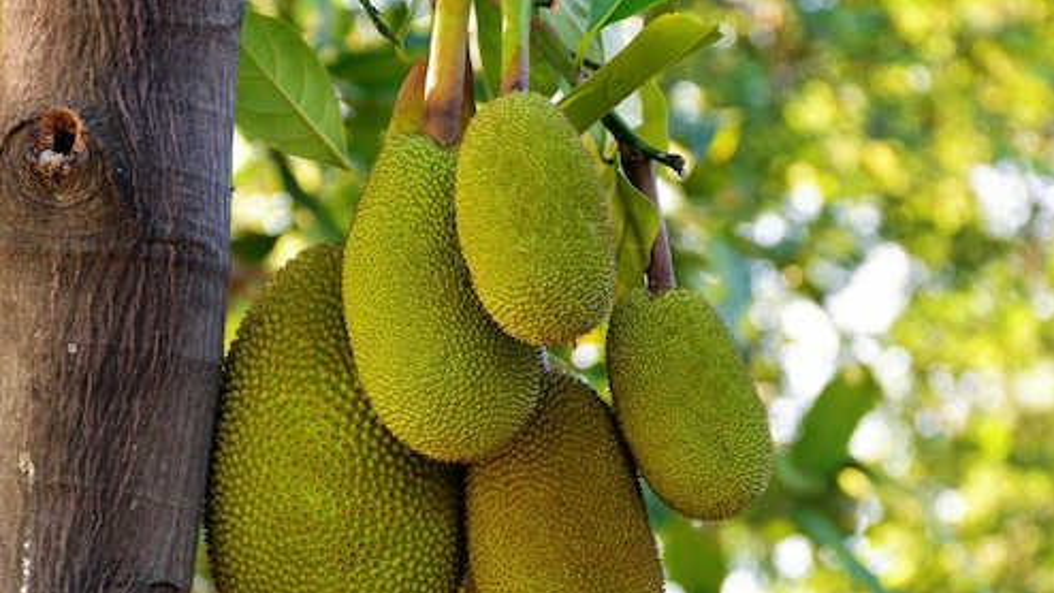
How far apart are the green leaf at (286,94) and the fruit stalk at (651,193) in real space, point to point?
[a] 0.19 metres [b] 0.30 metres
b
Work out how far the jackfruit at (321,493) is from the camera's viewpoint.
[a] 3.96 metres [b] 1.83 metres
b
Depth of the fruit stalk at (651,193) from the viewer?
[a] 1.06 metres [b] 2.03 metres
b
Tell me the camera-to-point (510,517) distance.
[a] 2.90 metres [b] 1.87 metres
b
